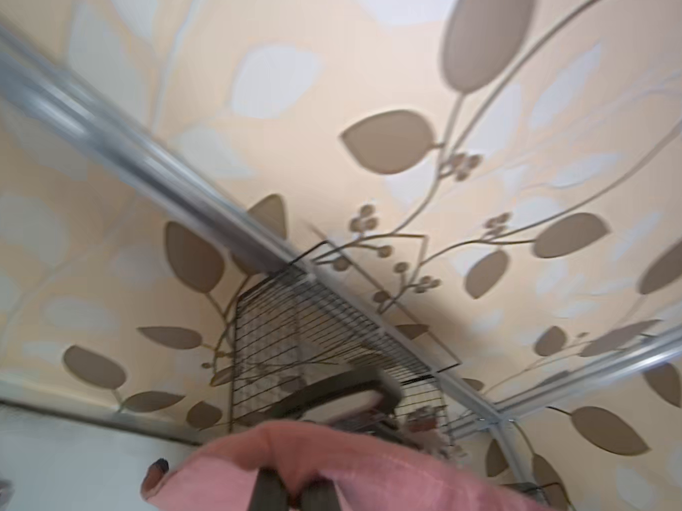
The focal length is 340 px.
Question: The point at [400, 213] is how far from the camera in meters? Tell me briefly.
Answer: Looks like 0.385 m.

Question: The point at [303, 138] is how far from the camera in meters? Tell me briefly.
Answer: Looks like 0.305 m.

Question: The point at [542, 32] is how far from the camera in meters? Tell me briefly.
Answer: Looks like 0.299 m.

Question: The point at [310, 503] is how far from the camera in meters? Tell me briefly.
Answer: Looks like 0.068 m.

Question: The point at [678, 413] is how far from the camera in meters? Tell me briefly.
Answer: Looks like 0.673 m.

